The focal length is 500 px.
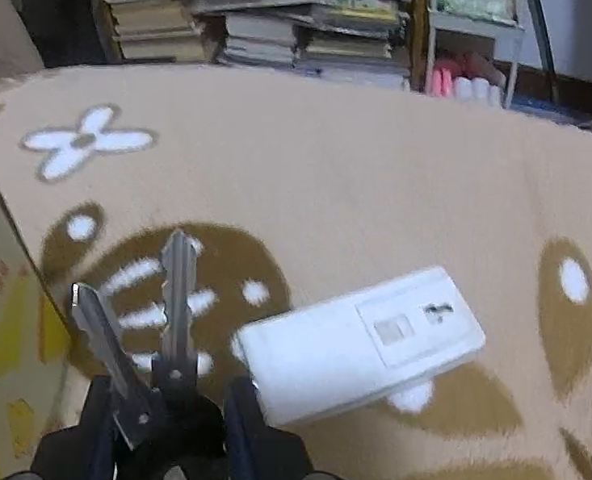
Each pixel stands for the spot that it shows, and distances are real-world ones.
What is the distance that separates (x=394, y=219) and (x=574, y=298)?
0.12 meters

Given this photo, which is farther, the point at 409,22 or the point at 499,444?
the point at 409,22

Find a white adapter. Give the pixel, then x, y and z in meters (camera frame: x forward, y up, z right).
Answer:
[358, 346], at (0.210, -0.045, 0.028)

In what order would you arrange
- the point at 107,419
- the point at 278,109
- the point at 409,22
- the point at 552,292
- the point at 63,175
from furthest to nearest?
1. the point at 409,22
2. the point at 278,109
3. the point at 63,175
4. the point at 552,292
5. the point at 107,419

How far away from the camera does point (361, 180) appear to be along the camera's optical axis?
0.31m

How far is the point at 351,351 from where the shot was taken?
8.19 inches

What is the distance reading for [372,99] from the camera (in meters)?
0.38

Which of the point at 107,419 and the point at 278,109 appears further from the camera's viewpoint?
the point at 278,109

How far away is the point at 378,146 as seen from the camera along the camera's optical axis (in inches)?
13.12

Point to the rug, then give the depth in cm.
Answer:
(455, 197), 29.9 cm

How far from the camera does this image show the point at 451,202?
29.5 cm

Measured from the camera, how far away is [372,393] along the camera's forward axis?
0.20 metres

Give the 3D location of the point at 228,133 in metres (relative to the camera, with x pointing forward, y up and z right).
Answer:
(0.341, 0.075, -0.046)

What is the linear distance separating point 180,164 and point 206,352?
0.14 meters

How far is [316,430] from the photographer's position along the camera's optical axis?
20.1 cm

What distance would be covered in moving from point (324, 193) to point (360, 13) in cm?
77.4

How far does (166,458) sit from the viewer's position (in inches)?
4.07

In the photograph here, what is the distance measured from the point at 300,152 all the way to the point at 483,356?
174 mm

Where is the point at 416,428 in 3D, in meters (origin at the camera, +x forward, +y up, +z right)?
(0.201, -0.079, 0.055)
